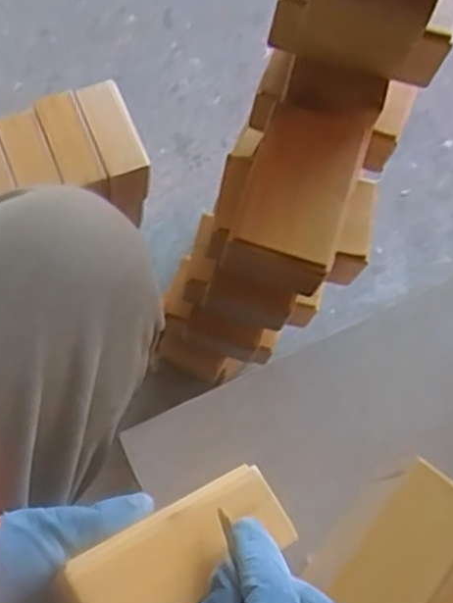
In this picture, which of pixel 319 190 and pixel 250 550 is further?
pixel 319 190

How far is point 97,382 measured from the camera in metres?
0.42

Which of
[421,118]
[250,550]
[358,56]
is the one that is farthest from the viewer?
[421,118]

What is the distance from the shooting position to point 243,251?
519mm

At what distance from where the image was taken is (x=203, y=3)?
43.02 inches

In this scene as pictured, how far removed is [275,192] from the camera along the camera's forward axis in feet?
1.77

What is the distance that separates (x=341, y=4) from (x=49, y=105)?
0.43 meters

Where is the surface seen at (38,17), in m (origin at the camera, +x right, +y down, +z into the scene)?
(-0.284, -0.423, 1.052)

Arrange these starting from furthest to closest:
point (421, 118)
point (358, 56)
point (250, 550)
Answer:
point (421, 118)
point (358, 56)
point (250, 550)

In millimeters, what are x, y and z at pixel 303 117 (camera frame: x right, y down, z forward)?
(56, -139, 558)

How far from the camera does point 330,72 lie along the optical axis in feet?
1.87

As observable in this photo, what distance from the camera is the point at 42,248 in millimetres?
403

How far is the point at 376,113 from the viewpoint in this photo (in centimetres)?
56.3

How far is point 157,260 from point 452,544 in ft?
2.00

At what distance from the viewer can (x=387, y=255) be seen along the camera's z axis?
3.160 feet

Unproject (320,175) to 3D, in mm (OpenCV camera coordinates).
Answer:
(67, -92, 542)

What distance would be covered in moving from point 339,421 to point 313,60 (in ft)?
0.92

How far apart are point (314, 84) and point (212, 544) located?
14.61 inches

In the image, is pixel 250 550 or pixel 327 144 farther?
pixel 327 144

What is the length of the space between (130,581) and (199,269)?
34.7 cm

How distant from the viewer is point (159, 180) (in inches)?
38.55

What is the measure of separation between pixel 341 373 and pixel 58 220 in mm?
224
